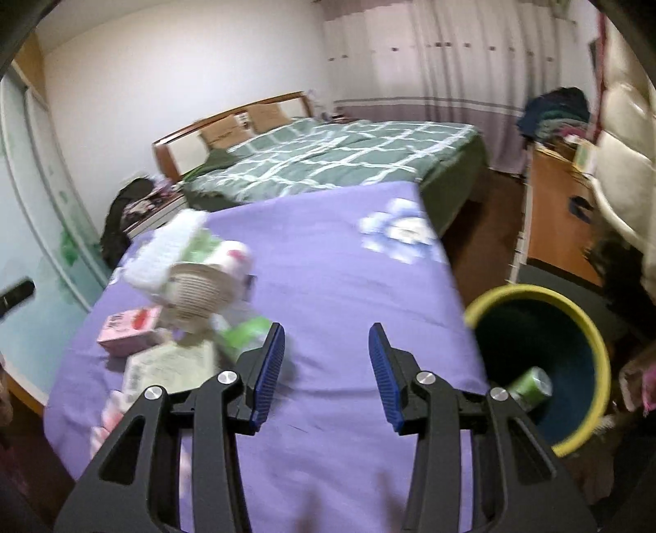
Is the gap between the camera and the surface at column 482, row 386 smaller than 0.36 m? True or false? True.
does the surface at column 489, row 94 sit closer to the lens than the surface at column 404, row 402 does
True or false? False.
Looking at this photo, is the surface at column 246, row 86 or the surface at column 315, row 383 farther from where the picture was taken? surface at column 246, row 86
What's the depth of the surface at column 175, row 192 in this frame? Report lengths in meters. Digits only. 1.91
